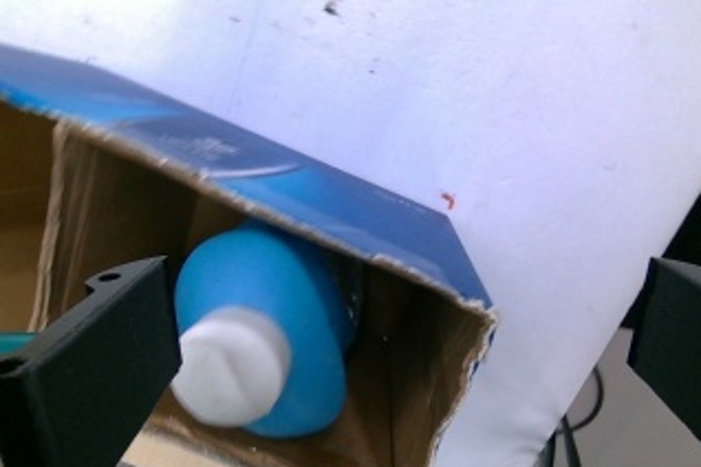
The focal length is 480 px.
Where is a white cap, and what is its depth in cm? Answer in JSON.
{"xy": [230, 379], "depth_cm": 13.6}
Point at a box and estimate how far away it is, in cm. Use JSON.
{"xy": [29, 135], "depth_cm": 26.8}
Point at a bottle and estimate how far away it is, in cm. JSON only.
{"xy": [265, 324], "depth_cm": 14.2}
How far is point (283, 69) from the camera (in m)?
0.293
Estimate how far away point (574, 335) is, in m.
0.334
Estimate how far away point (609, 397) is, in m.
1.093
